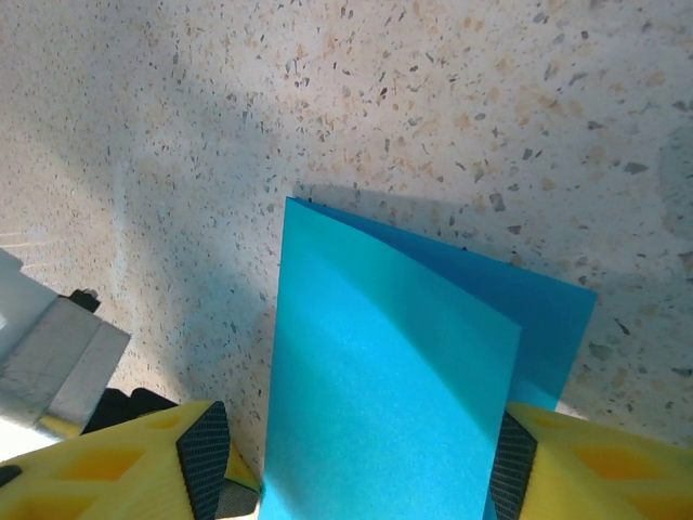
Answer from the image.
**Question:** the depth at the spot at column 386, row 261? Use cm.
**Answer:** Seen from the camera, the spot at column 386, row 261 lies at a depth of 12 centimeters.

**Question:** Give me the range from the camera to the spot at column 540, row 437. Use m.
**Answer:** Seen from the camera, the spot at column 540, row 437 lies at a depth of 0.07 meters.

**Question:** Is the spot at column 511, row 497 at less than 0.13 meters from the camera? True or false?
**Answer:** true

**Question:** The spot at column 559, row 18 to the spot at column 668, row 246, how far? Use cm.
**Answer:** The direct distance between the spot at column 559, row 18 and the spot at column 668, row 246 works out to 5 centimeters.

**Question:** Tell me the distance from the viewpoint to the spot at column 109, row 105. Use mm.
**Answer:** Measured from the camera, the spot at column 109, row 105 is 228 millimeters away.

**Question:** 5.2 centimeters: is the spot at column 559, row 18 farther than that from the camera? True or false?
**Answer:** true

